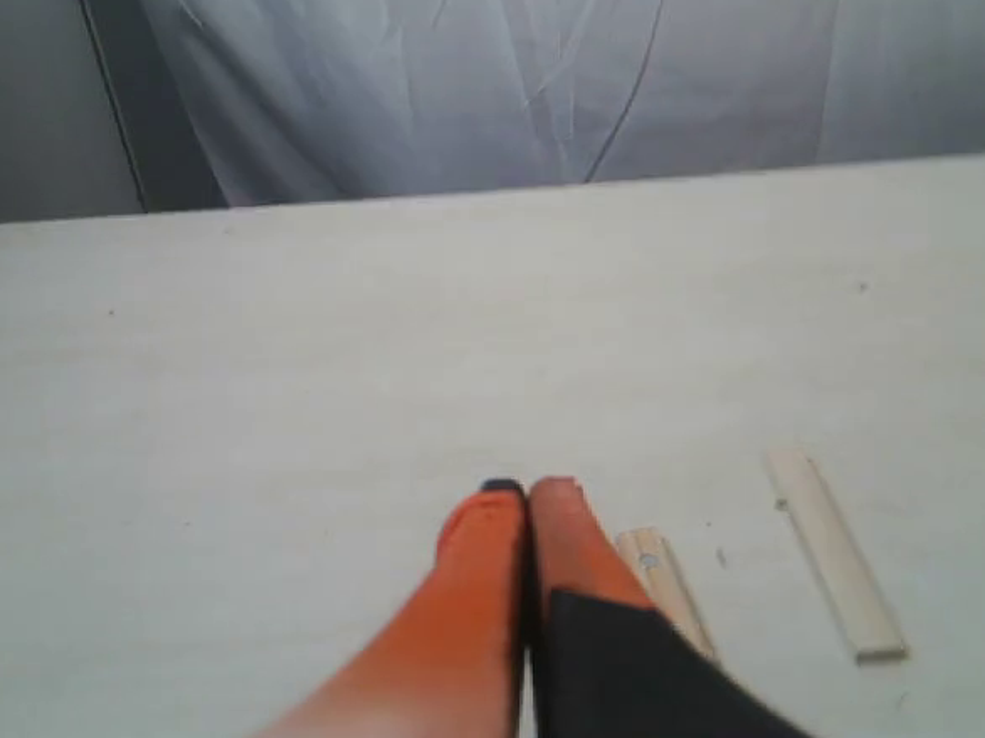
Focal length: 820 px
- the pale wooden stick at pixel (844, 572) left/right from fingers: Right 13.1 centimeters.
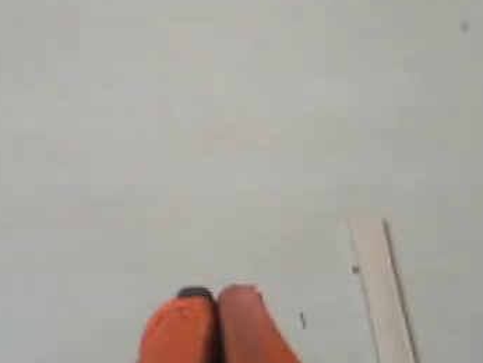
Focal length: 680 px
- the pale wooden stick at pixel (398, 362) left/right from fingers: Right 9.5 centimeters.
